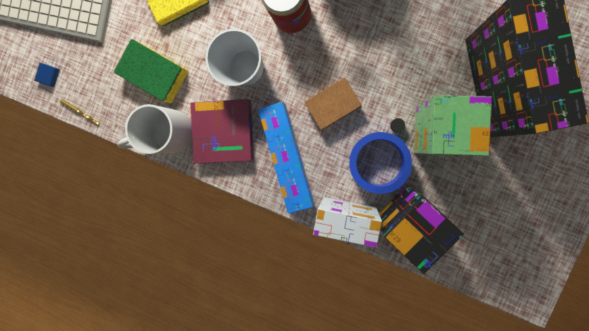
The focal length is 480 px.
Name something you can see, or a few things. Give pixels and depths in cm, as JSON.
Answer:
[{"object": "sponge", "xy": [150, 71], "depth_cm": 80.7}, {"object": "cap", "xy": [397, 125], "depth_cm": 78.2}, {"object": "cup", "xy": [234, 58], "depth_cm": 82.6}]

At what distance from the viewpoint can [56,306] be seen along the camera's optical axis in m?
1.743

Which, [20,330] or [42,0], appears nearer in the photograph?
[42,0]

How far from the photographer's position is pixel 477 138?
61.0 centimetres

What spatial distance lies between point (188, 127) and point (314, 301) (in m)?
1.003

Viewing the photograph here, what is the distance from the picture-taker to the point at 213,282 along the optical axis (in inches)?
65.77

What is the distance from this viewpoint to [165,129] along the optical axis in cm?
84.5

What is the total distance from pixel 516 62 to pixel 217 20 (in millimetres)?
492

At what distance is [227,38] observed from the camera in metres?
0.759

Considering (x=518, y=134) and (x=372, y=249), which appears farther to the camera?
(x=372, y=249)

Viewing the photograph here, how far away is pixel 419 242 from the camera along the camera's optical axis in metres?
0.613

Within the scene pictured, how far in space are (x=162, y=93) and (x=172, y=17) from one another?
0.444 ft

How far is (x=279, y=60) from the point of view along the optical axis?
0.821 metres

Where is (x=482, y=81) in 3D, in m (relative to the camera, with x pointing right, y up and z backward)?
(0.290, 0.130, -0.737)

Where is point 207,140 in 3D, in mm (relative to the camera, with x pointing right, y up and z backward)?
(-149, 43, -815)

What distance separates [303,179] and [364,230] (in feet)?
0.540

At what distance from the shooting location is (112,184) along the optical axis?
170.2cm

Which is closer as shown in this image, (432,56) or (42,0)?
(432,56)
